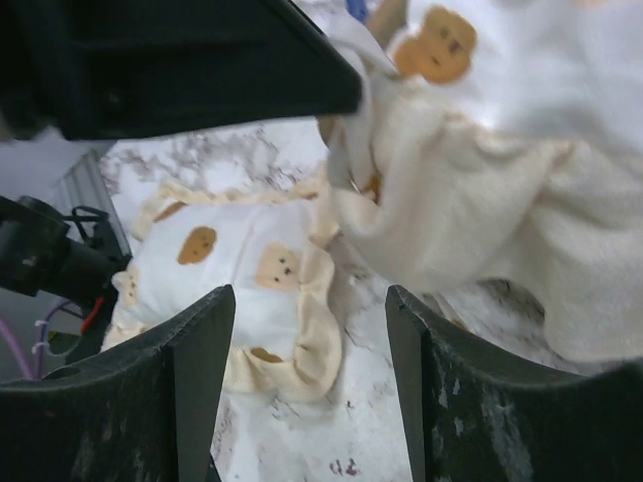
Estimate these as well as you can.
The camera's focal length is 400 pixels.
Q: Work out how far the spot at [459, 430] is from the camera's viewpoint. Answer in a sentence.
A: In this image, the depth of the spot at [459, 430] is roughly 6.7 cm.
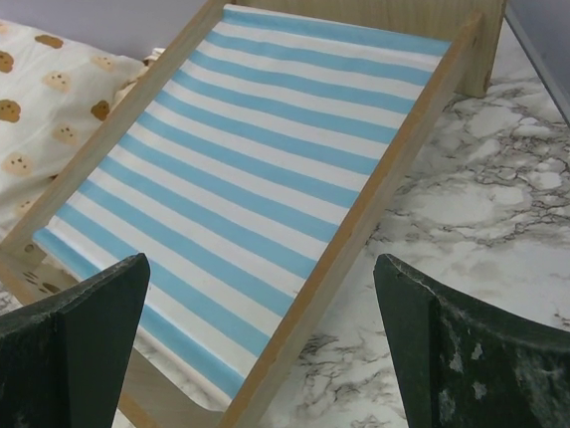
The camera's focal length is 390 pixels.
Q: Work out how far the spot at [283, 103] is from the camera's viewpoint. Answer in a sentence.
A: In this image, the depth of the spot at [283, 103] is roughly 46.2 cm.
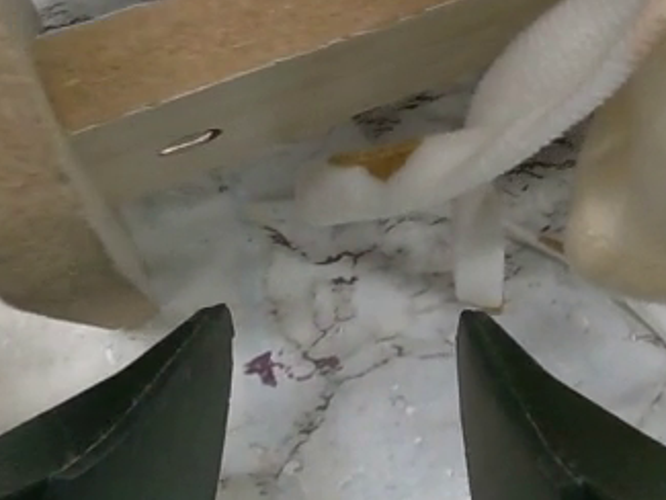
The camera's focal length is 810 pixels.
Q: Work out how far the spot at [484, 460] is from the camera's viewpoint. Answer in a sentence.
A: In this image, the depth of the spot at [484, 460] is roughly 11.7 cm.
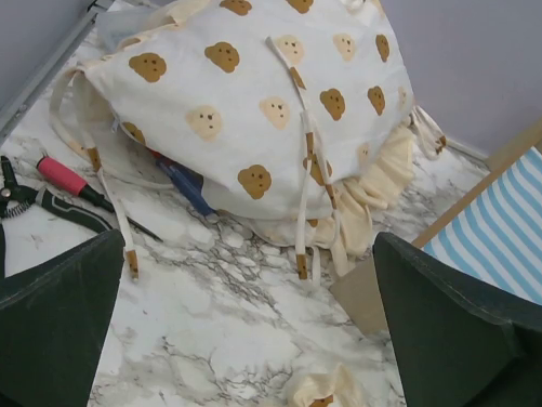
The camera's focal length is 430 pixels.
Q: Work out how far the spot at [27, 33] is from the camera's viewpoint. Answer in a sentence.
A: In this image, the depth of the spot at [27, 33] is roughly 52.6 cm.
